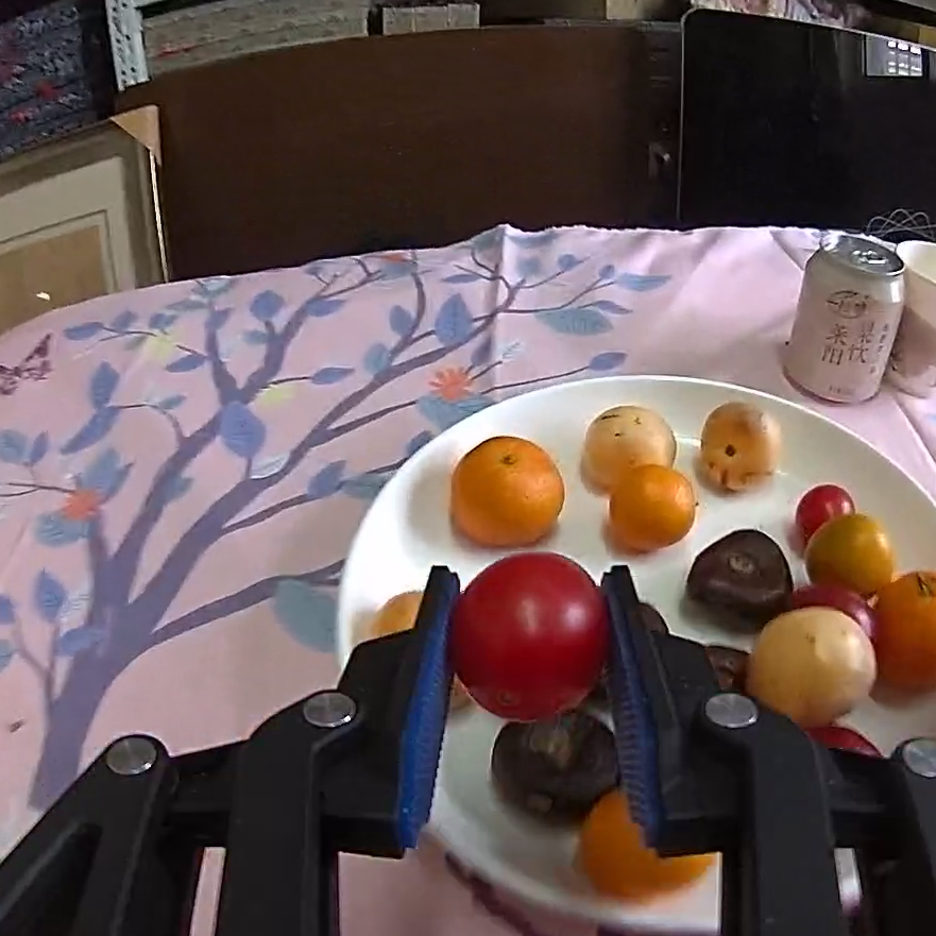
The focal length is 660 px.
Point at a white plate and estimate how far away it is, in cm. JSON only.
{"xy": [404, 534], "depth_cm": 26.0}
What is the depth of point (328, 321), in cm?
43.4
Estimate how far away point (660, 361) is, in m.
0.401
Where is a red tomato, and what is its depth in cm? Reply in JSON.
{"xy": [527, 635], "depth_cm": 10.0}
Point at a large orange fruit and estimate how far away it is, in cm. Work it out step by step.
Position in the image: (504, 491)
Endpoints: (451, 491), (563, 491)
Apparent size = 563 - 451 = 112 px
Real size ≈ 4.6 cm
Depth = focal length × real size / apparent size = 660 × 4.6 / 112 = 27.1 cm
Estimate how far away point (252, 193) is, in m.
0.971
